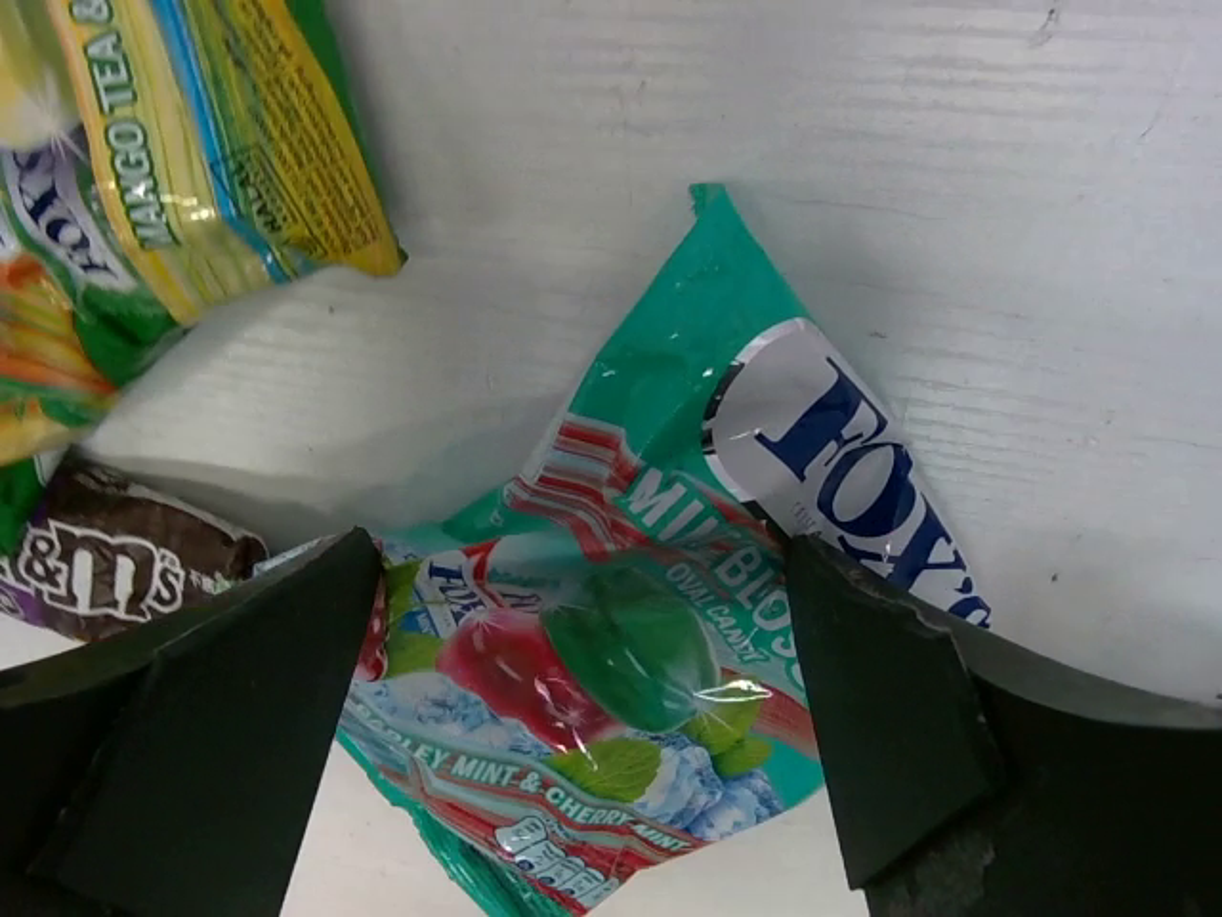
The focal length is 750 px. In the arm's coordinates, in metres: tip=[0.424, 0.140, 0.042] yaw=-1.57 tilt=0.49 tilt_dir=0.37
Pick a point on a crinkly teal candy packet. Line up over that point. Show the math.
Crinkly teal candy packet: at (579, 698)
Spot straight below the gripper: (581, 550)
Offset right in the image ≈ -0.001 m
Offset up in the image ≈ -0.036 m
Image right, in the arm's axes = (cos(yaw), sin(yaw)) = (cos(-1.57), sin(-1.57)) = (0.001, -1.000)
Image up, in the arm's axes = (-sin(yaw), cos(yaw)) = (1.000, 0.001)
Move = offset right * image right + offset up * image up = -0.001 * (0.001, -1.000) + (-0.036) * (1.000, 0.001) = (-0.036, 0.001) m
Goal = tip + move = (0.424, 0.140) + (-0.036, 0.001) = (0.388, 0.141) m
Length of the move = sqrt((-0.036)^2 + 0.001^2) = 0.036 m
Lined up before moving (within 0.02 m)? 0.036 >= 0.02, so no
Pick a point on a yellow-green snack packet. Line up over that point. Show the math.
Yellow-green snack packet: at (184, 172)
Spot straight below the gripper: (581, 550)
Offset right in the image ≈ -0.062 m
Offset up in the image ≈ 0.071 m
Image right, in the arm's axes = (cos(yaw), sin(yaw)) = (cos(-1.57), sin(-1.57)) = (0.001, -1.000)
Image up, in the arm's axes = (-sin(yaw), cos(yaw)) = (1.000, 0.001)
Move = offset right * image right + offset up * image up = -0.062 * (0.001, -1.000) + 0.071 * (1.000, 0.001) = (0.071, 0.062) m
Goal = tip + move = (0.424, 0.140) + (0.071, 0.062) = (0.495, 0.202) m
Length of the move = sqrt(0.071^2 + 0.062^2) = 0.094 m
Lined up before moving (within 0.02 m)? 0.094 >= 0.02, so no
